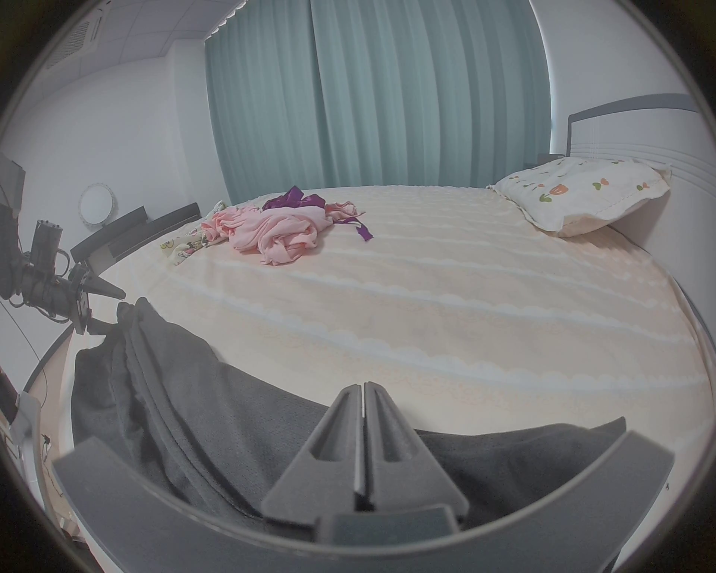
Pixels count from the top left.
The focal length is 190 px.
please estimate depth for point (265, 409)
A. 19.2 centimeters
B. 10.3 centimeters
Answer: B
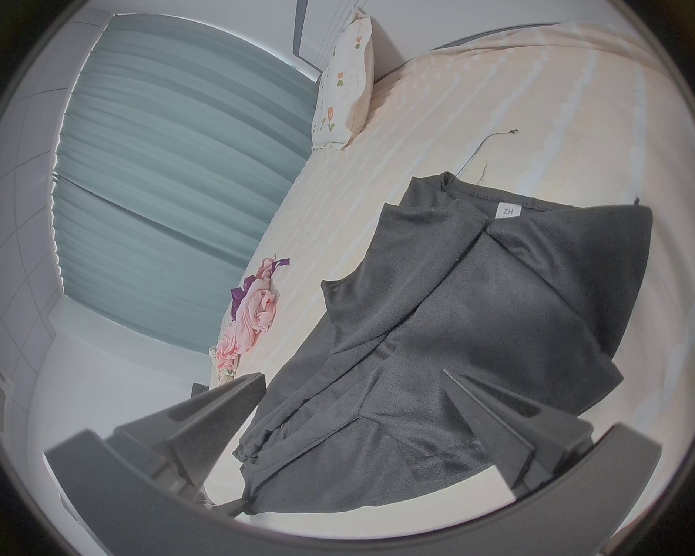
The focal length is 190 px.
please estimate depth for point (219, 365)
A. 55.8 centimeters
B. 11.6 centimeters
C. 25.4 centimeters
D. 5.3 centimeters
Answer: A
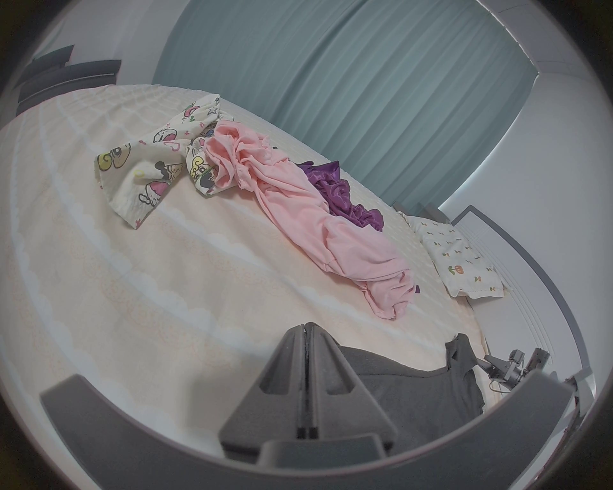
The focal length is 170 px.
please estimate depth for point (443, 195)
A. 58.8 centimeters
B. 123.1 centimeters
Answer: B
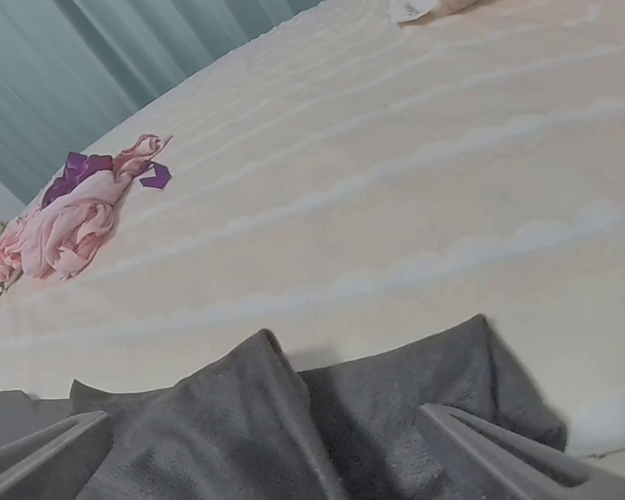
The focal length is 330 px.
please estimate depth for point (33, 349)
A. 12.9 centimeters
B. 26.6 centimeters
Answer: B
